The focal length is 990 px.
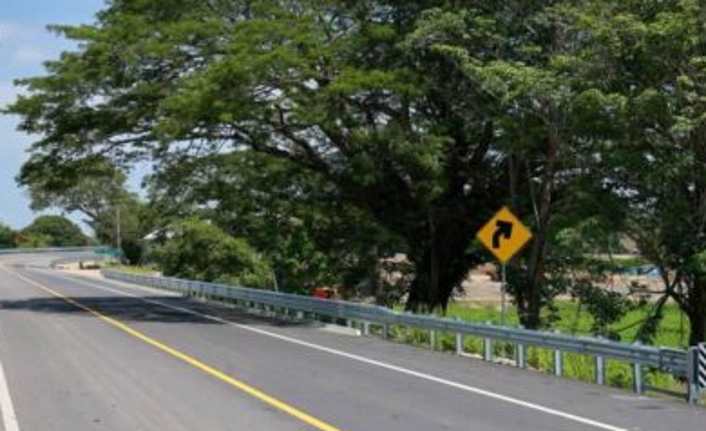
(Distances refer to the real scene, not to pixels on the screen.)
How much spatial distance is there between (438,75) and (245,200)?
1190 cm

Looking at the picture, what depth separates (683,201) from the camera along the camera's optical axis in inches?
840

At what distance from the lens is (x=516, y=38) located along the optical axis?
2935cm

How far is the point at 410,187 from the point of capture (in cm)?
3387

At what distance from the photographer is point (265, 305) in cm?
3778

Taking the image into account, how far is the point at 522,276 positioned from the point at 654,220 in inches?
354

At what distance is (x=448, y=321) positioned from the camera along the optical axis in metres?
21.9

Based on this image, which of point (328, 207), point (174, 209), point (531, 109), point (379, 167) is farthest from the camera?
point (174, 209)

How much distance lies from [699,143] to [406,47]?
35.9ft

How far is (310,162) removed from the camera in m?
35.8

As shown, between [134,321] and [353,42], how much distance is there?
10963 millimetres

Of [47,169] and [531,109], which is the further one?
[47,169]

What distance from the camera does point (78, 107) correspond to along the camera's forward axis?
113ft

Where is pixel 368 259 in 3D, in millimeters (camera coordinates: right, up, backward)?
(681, -1909, -42668)

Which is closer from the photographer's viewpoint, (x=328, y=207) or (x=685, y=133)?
(x=685, y=133)

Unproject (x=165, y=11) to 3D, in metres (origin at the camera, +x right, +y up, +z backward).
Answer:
(-6.45, 7.04, -34.92)

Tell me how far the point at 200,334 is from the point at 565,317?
99.7ft

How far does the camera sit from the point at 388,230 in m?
37.0

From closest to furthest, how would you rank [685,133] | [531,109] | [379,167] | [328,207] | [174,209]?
1. [685,133]
2. [531,109]
3. [379,167]
4. [328,207]
5. [174,209]

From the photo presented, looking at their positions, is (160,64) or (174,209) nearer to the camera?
(160,64)

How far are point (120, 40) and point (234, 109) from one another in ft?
17.8

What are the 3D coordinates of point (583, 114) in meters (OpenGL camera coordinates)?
(5.38, 2.34, -22.85)

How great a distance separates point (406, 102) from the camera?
32518 mm
